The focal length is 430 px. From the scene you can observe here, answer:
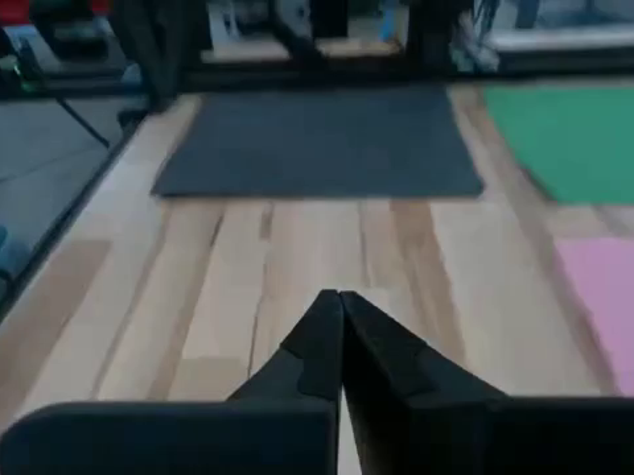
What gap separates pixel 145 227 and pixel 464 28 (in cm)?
45.9

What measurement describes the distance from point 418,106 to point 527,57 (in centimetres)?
19.3

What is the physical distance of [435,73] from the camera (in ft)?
1.864

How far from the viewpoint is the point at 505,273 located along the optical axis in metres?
0.314

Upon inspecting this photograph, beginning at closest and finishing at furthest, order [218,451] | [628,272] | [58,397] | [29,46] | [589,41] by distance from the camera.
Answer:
[218,451] → [58,397] → [628,272] → [29,46] → [589,41]

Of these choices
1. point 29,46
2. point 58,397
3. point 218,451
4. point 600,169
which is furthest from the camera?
point 29,46

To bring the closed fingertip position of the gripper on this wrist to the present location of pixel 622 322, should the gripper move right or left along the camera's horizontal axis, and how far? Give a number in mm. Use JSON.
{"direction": "right", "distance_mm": 187}

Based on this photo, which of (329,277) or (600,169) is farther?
(600,169)

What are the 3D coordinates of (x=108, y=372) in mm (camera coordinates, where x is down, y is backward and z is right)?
(85, -264, -131)

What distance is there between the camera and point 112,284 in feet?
1.058

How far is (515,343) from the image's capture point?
270 millimetres

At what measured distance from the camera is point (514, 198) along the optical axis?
1.243 feet

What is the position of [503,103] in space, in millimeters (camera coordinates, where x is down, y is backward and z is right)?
(-157, -515, 219)

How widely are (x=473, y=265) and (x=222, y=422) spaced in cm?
31.1

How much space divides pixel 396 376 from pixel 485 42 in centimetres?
61.8

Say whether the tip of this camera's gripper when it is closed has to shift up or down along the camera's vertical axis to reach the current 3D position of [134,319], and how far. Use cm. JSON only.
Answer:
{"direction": "down", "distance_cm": 3.9}

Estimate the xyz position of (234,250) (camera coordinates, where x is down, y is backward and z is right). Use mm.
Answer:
(10, -344, -67)

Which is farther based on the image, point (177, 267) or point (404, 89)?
point (404, 89)

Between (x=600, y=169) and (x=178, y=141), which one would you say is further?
(x=178, y=141)

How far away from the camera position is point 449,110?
510 millimetres

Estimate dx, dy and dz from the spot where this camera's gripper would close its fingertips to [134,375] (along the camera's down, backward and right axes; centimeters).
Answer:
(6.7, -15.3, -11.9)

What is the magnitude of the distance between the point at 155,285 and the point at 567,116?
1.517 ft

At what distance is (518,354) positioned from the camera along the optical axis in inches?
10.40

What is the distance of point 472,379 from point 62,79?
665 millimetres

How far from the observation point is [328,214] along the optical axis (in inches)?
14.68

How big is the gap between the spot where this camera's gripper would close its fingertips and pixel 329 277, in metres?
0.208

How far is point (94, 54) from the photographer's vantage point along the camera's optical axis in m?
0.355
